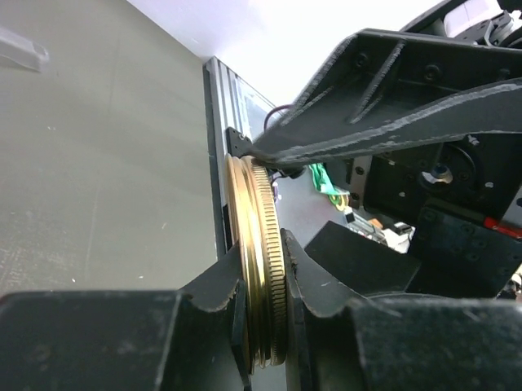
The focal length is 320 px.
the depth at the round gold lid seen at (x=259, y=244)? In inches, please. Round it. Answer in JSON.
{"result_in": 4}
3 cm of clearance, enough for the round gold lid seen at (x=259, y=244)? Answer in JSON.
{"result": true}
